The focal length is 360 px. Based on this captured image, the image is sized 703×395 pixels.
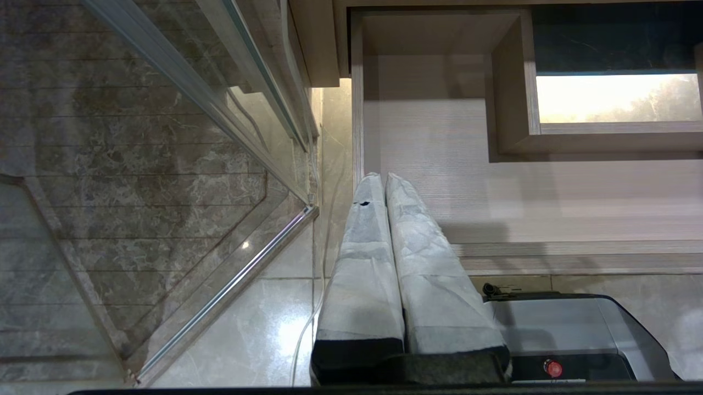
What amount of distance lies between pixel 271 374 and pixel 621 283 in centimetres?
86.1

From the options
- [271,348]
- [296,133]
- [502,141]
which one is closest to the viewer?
[502,141]

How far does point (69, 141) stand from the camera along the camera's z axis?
0.891m

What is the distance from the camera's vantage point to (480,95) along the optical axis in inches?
25.62

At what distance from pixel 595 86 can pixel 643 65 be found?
0.104 meters

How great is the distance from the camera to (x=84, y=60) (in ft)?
3.036

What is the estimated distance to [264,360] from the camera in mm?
833

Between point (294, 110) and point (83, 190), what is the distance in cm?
61.6

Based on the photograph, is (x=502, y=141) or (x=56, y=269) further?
(x=56, y=269)

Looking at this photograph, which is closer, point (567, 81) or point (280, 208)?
point (567, 81)

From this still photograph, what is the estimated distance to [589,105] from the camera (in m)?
0.682

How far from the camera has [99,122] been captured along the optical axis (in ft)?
2.948

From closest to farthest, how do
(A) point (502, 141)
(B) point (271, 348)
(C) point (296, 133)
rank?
1. (A) point (502, 141)
2. (C) point (296, 133)
3. (B) point (271, 348)

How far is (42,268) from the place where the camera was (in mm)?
846

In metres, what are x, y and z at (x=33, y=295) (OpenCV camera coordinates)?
(-0.742, 0.212, 0.840)

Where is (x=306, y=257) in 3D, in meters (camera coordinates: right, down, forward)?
(-0.107, 0.128, 0.866)

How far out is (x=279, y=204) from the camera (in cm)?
87.0

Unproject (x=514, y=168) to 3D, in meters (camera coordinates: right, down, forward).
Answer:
(0.291, -0.065, 0.635)

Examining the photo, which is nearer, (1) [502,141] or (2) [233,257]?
(1) [502,141]

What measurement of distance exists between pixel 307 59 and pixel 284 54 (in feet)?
0.409

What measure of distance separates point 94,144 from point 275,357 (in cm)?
69.0

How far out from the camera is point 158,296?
32.87 inches

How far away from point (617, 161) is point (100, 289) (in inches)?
43.99
